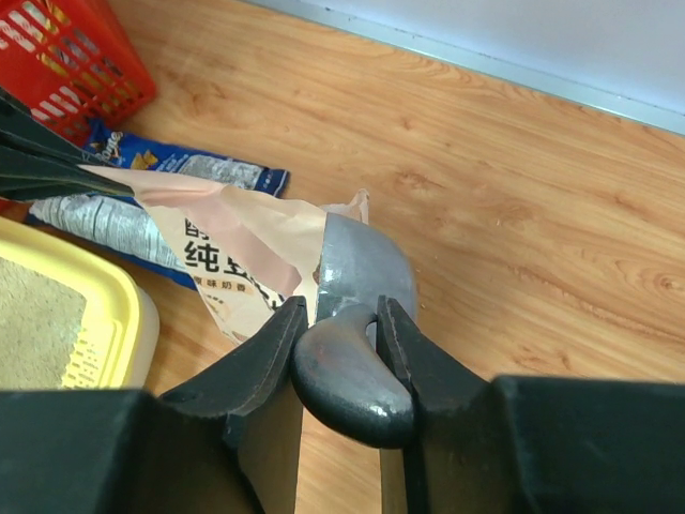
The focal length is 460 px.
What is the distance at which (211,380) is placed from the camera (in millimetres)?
81

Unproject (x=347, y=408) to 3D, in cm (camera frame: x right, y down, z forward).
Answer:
(0.1, 2.7, 8.3)

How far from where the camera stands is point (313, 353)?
96 mm

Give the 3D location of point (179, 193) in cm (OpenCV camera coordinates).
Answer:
(-9.4, -3.7, 26.4)

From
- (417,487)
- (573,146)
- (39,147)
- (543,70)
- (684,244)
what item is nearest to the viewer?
(417,487)

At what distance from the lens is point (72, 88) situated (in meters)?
0.536

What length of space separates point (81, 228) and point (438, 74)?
45.9 cm

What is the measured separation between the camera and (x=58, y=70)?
1.661 ft

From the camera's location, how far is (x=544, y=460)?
3.1 centimetres

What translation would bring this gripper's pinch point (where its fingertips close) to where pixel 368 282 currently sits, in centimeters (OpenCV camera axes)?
(1.7, -0.8, 2.0)

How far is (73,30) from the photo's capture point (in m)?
0.481

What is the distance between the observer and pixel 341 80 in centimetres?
57.6

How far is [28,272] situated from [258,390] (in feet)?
2.202

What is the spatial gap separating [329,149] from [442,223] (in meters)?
0.165

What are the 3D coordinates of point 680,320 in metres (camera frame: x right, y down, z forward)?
(0.326, 0.062, 0.442)

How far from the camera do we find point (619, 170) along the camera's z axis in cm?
48.2

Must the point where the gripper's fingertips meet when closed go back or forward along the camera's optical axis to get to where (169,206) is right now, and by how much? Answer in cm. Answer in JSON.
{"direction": "forward", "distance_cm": 12.1}

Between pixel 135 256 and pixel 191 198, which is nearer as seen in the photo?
pixel 191 198

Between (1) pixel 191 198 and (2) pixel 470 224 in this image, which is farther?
(2) pixel 470 224

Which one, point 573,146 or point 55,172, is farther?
point 573,146

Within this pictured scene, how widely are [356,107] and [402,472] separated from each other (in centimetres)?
53.8

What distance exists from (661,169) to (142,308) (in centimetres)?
55.9

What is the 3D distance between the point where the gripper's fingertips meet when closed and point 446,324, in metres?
0.362

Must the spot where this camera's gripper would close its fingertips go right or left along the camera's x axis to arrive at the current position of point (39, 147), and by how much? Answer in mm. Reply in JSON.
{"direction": "left", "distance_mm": 157}

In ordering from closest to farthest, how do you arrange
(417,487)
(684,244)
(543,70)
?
1. (417,487)
2. (684,244)
3. (543,70)

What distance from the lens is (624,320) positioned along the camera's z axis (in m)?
0.452

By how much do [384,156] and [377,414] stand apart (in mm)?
486
